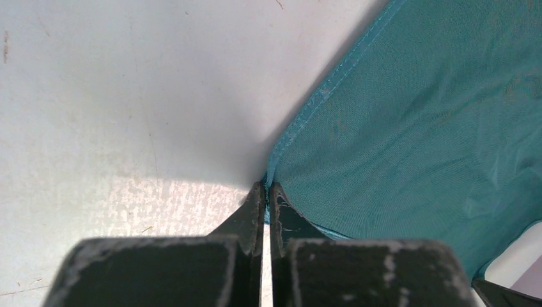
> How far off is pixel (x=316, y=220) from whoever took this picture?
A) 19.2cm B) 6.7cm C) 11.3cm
A)
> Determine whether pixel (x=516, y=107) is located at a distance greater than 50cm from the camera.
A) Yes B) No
B)
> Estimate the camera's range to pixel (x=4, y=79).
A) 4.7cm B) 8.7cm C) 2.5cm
B)
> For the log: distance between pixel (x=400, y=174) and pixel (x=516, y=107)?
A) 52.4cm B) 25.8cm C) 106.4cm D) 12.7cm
D)
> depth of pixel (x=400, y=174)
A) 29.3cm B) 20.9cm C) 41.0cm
B)
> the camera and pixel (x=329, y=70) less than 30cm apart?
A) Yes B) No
A)
